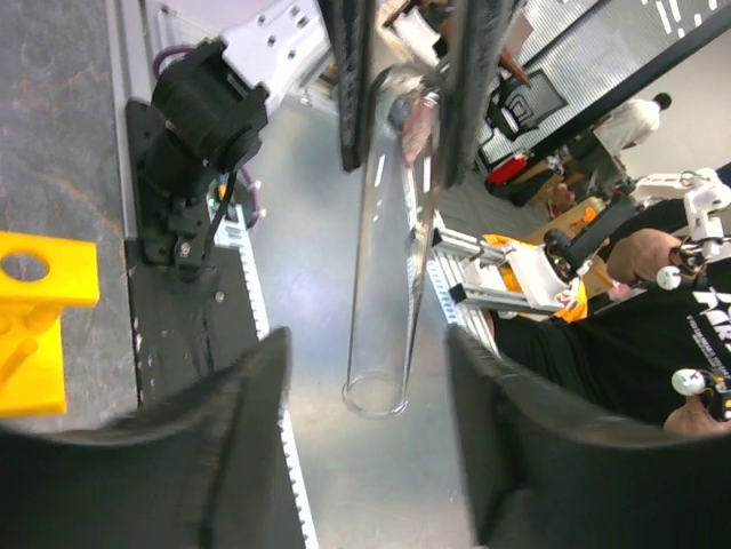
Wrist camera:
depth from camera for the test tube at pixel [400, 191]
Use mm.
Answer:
106
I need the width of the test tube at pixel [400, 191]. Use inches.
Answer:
0.7
